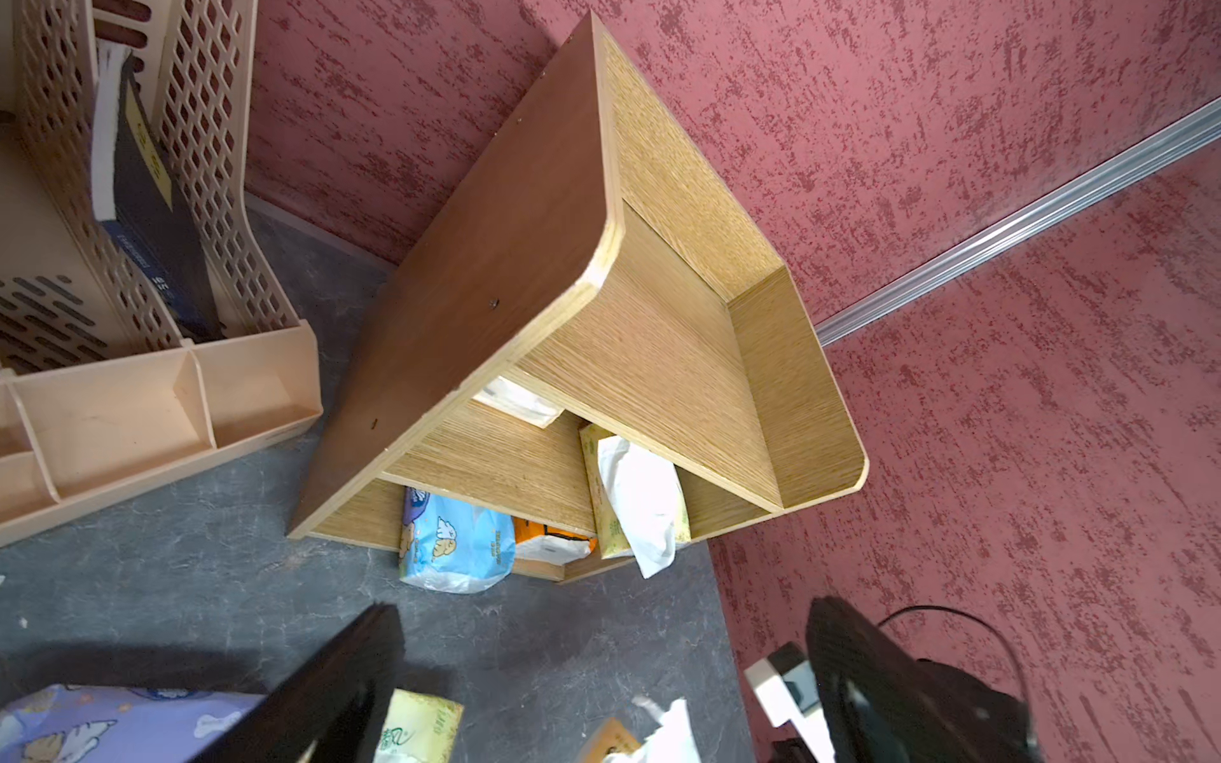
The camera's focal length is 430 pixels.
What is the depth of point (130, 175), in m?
0.277
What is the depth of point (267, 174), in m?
0.496
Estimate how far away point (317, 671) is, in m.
0.072
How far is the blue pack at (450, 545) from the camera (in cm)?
43.4
